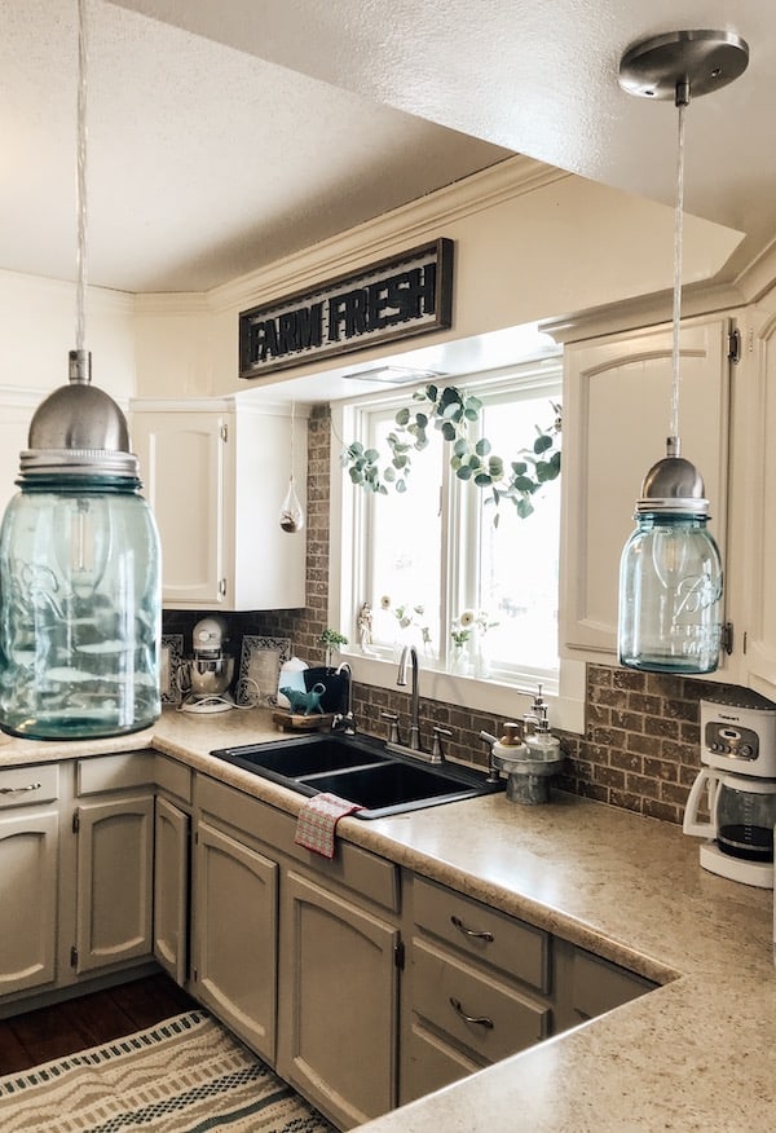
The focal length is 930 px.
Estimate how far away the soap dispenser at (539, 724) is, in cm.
254.3
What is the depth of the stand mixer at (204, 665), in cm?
379.3
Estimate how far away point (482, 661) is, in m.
3.04
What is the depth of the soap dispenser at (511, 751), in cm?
256.4
